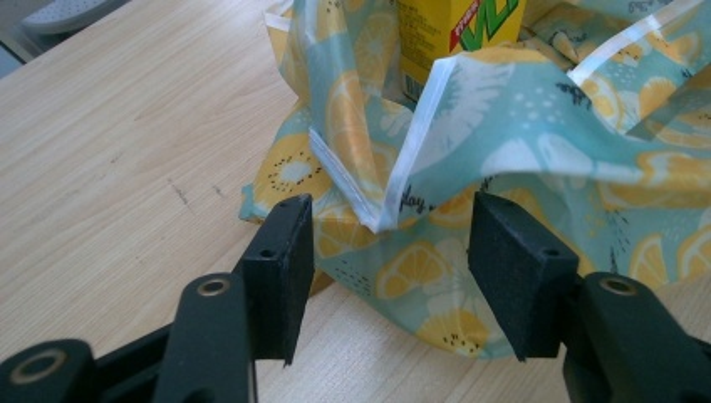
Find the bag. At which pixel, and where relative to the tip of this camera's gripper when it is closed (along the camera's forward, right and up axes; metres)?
(518, 158), offset (-0.016, 0.034, 0.019)

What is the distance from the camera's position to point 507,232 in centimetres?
8.4

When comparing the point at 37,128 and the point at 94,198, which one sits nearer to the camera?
the point at 94,198

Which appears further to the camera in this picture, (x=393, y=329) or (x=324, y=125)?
(x=393, y=329)

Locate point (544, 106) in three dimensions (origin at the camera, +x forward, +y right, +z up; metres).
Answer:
(0.104, 0.054, 0.027)

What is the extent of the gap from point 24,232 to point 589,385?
33.4 centimetres

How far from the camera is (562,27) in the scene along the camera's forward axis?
236 mm

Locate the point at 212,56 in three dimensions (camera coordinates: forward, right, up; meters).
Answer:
(0.323, -0.128, 0.130)

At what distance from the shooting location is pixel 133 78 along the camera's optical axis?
327 millimetres

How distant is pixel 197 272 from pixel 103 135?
167 mm

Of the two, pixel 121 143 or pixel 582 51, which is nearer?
pixel 582 51

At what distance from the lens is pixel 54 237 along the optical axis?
24.7 cm

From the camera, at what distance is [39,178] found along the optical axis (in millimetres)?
280

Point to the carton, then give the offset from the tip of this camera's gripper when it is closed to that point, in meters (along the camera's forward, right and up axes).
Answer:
[453, 32], offset (0.072, 0.041, 0.094)

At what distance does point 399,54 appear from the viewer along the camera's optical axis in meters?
0.225

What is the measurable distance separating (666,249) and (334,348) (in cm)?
14.4

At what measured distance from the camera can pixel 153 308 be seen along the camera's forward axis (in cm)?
20.8

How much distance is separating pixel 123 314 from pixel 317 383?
123 mm

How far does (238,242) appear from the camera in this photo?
0.221m
